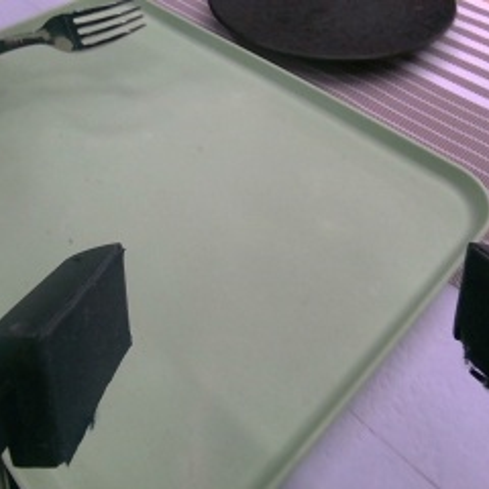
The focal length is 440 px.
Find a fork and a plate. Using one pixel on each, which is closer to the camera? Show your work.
Fork: pixel (27, 41), depth ~ 31.1 cm
Plate: pixel (331, 23), depth ~ 36.8 cm
Compare the depths: 31.1 < 36.8
Answer: fork
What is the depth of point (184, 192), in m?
0.264
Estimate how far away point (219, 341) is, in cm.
20.7
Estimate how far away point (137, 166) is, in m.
0.277
